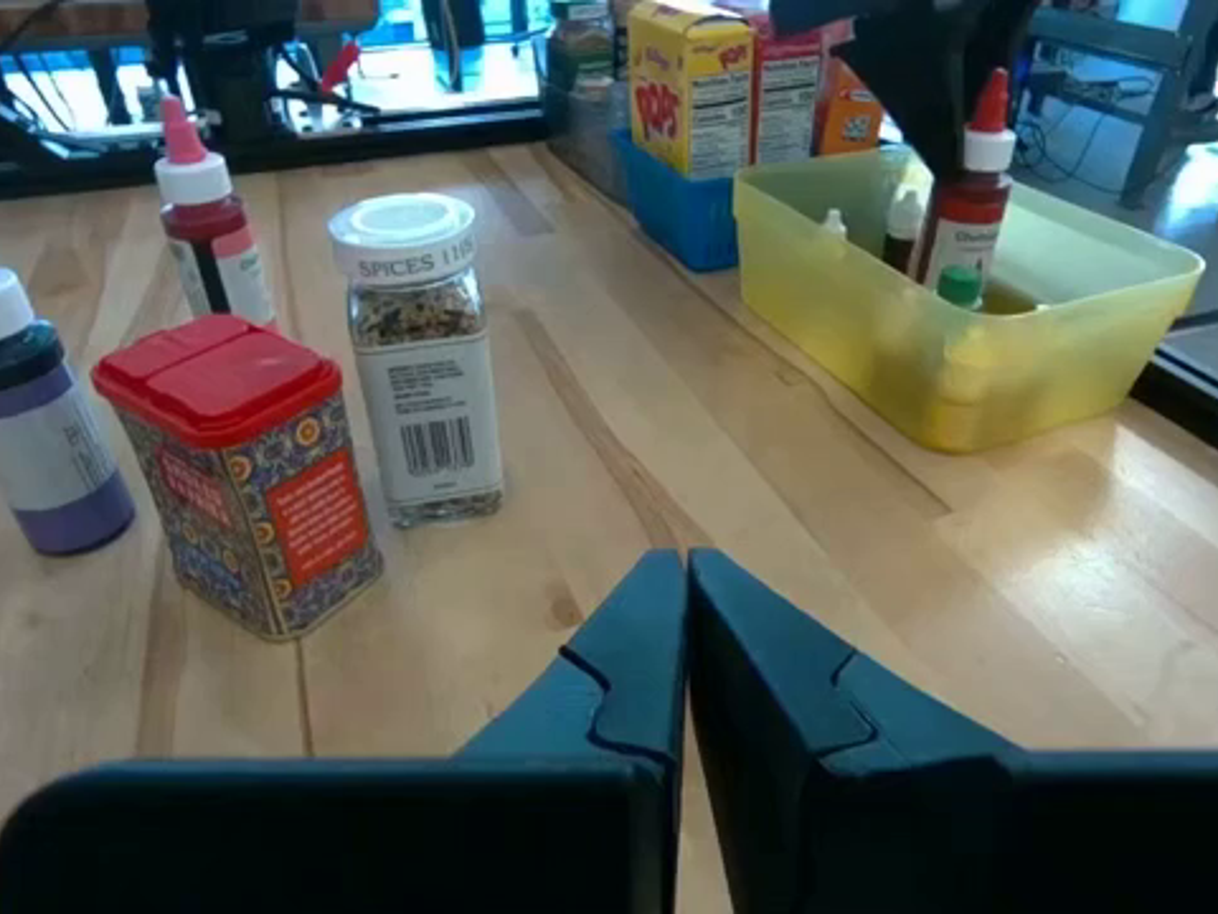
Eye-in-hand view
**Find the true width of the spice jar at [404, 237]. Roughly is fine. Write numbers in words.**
forty-one millimetres

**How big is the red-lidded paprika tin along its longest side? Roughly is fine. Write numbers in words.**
ninety-eight millimetres

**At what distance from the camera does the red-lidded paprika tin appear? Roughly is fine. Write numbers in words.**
two hundred twenty-two millimetres

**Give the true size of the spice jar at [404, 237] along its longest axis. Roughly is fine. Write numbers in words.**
one hundred eleven millimetres

